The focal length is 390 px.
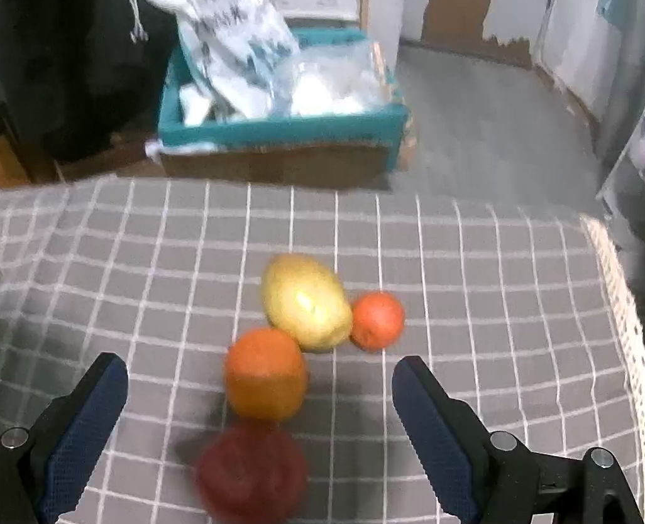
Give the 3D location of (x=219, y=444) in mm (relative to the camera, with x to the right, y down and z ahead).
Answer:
(-57, 108, 205)

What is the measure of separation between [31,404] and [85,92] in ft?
1.939

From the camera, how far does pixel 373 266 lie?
13.53 inches

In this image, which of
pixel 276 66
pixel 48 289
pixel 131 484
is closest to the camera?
pixel 131 484

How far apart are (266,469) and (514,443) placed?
159 millimetres

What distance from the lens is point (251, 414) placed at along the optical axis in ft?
0.749

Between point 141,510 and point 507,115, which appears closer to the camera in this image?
point 141,510

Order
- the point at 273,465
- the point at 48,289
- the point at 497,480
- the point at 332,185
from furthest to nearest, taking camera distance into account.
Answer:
the point at 332,185
the point at 48,289
the point at 273,465
the point at 497,480

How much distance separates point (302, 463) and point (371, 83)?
1.545 feet

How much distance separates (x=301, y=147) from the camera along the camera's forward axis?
518mm

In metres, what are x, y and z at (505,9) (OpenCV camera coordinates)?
(0.839, -1.059, 1.272)

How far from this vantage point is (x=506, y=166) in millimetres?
1029

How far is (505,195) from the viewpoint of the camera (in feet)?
3.144

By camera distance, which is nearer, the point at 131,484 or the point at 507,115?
the point at 131,484

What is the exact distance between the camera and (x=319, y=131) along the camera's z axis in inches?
19.76

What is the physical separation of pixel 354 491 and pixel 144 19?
0.629 m

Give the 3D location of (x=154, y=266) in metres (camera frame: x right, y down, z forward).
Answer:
(-0.149, 0.004, 0.322)

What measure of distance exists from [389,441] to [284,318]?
0.405 feet

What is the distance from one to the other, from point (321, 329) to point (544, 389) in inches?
8.21

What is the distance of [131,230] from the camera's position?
0.334 m

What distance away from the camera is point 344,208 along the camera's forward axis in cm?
35.5

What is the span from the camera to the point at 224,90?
0.509 m

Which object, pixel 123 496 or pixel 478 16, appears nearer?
pixel 123 496
